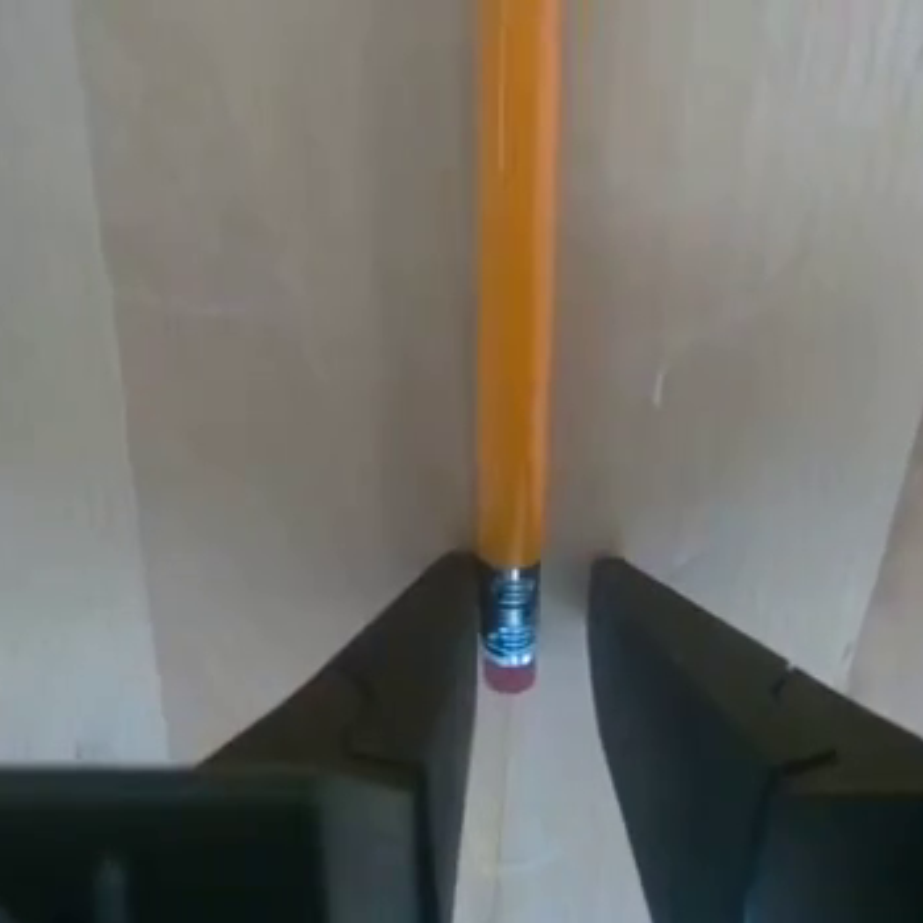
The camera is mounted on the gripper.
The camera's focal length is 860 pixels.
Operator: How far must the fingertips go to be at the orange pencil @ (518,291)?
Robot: Distance is 4.3 centimeters.
